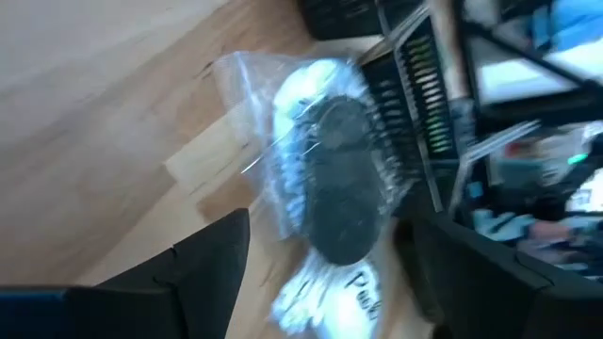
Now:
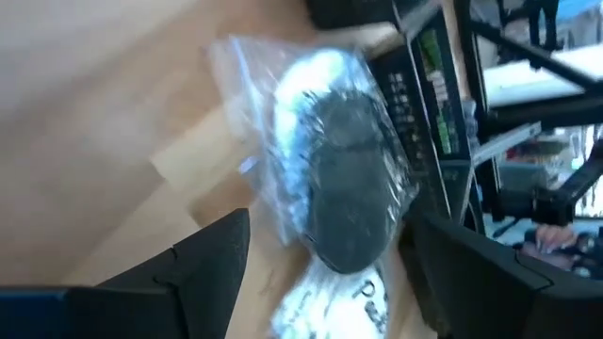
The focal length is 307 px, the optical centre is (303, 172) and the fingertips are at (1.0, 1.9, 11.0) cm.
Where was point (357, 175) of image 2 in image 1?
[350, 174]
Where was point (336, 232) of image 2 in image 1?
[331, 227]
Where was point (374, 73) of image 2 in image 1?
[365, 79]
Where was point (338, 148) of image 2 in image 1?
[332, 149]
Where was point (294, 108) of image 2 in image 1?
[290, 115]
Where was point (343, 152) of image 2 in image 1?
[336, 153]
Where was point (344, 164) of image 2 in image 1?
[338, 164]
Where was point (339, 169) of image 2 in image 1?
[333, 169]
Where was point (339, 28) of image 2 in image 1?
[334, 39]
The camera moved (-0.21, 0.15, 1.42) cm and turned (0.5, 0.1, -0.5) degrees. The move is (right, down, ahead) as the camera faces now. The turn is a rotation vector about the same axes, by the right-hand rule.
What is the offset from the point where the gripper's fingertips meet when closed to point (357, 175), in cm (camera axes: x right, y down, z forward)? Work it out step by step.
In image 1: (350, 174)
Lens distortion: small
Without the rotation = (350, 174) rotated by (-0.5, -0.1, 0.5) degrees = (349, 177)
Shift in x = 349 - 357 = -8 px, too small to triangulate
Estimated depth ≈ 16.7 cm
Right of the camera = (x - centre x) * depth / focal length = (357 - 303) * 16.7 / 307 = 2.9 cm
Down from the camera = (y - centre y) * depth / focal length = (175 - 172) * 16.7 / 307 = 0.2 cm
From the fingertips = (right, down, depth) - fingertips = (2.9, 0.2, 16.7) - (1.0, 1.9, 11.0) = (1.9, -1.7, 5.7) cm
Between the fingers? no
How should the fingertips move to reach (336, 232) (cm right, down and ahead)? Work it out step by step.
In image 1: (331, 227)
Lens distortion: small
Without the rotation = (331, 227) rotated by (-0.5, -0.1, 0.5) degrees = (330, 230)
Shift in x = 330 - 336 = -6 px, too small to triangulate
Estimated depth ≈ 16.0 cm
Right of the camera = (x - centre x) * depth / focal length = (336 - 303) * 16.0 / 307 = 1.7 cm
Down from the camera = (y - centre y) * depth / focal length = (232 - 172) * 16.0 / 307 = 3.1 cm
From the fingertips = (right, down, depth) - fingertips = (1.7, 3.1, 16.0) - (1.0, 1.9, 11.0) = (0.7, 1.2, 5.0) cm
Between the fingers? no
